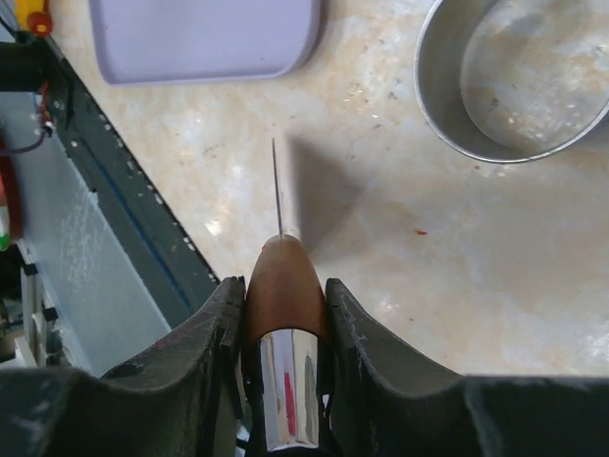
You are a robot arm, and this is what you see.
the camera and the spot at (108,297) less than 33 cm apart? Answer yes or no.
No.
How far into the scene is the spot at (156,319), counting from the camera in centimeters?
48.1 cm.
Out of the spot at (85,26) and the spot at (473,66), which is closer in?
The spot at (473,66).
